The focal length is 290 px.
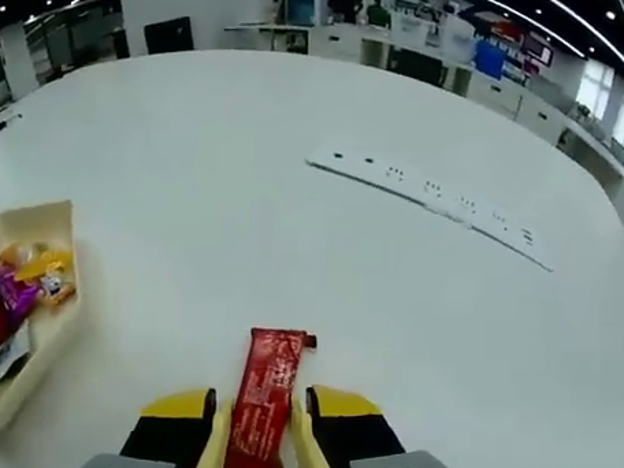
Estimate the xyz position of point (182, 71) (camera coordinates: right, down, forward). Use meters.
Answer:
(-0.301, -0.420, 0.593)

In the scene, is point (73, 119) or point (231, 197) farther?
point (73, 119)

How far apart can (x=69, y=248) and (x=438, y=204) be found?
0.333 metres

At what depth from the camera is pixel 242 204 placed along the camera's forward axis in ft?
0.774

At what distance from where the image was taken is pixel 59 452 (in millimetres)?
78

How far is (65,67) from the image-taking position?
3317 mm

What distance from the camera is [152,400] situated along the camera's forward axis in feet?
0.388

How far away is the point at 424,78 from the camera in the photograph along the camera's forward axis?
2.563m

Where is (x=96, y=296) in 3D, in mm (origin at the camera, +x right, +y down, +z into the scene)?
(-148, 41, 156)

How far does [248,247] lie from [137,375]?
0.379ft

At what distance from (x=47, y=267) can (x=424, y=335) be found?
0.268 metres

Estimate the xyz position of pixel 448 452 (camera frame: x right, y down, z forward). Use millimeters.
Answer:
(84, 116, 115)

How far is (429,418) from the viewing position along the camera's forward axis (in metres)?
0.130

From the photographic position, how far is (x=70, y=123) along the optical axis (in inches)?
15.24

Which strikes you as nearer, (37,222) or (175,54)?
(37,222)

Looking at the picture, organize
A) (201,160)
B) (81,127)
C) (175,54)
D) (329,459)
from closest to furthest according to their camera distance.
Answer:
(329,459)
(201,160)
(81,127)
(175,54)

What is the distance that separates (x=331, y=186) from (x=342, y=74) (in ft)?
1.545

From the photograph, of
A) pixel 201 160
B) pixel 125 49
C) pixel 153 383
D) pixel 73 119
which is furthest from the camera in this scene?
pixel 125 49

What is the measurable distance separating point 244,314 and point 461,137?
0.439m

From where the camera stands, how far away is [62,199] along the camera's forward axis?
0.227 metres

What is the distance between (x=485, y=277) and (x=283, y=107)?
0.346 m

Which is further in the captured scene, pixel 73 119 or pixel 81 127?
pixel 73 119

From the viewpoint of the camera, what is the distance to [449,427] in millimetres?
125
